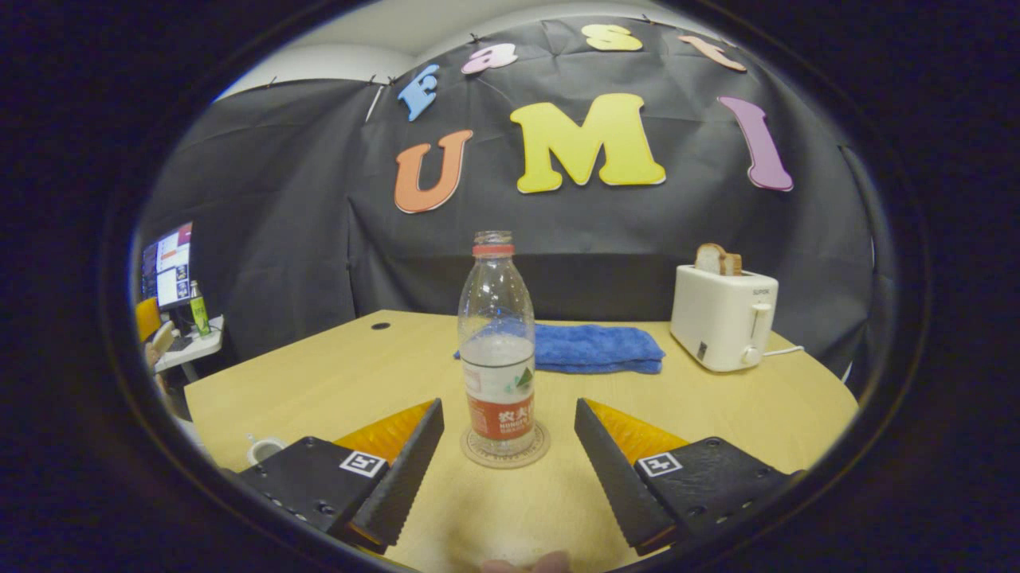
- Shove the white toaster toward the bottle located at (494, 313): does it go right or left in this picture?
- left
- Compared with the white toaster, which side edge of the frame is the bottle located at (494, 313) farther from, left or right?
- right
- A rangefinder aimed at the bottle located at (494, 313) accidentally measured the white toaster instead. Is the resulting reading for the bottle located at (494, 313) too high or too low?
- too high
- Pulled directly away from the camera, would the bottle located at (494, 313) lead the way ahead of the white toaster?
- no
